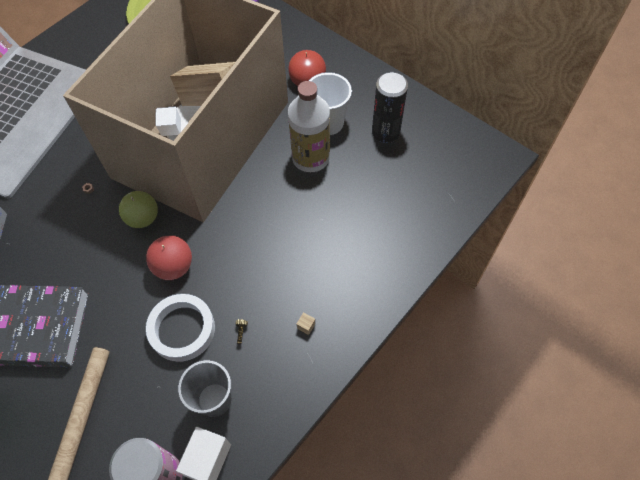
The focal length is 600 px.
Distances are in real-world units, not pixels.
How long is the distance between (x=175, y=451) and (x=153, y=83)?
62.6cm

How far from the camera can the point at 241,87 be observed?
960 millimetres

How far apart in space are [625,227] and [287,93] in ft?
3.66

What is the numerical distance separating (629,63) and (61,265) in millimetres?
1870

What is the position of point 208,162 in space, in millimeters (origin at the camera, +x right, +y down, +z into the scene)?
(-178, -124, 965)

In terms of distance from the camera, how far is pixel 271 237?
1.03 m

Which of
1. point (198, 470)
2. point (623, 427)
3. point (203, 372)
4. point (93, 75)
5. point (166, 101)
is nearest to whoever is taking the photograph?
point (198, 470)

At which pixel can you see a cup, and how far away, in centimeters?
[206,388], 90.5 centimeters

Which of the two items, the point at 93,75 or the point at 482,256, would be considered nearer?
the point at 93,75

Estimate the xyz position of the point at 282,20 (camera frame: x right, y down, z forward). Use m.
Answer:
(-0.079, -0.461, 1.269)

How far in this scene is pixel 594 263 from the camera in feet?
5.45

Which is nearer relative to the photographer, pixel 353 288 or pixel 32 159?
pixel 353 288

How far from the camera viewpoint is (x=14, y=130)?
1127 mm

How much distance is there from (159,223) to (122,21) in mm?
509

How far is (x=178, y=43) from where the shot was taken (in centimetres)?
109.6

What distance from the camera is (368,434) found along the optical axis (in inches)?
57.38

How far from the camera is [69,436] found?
854mm

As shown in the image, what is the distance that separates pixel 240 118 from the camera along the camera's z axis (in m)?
1.00
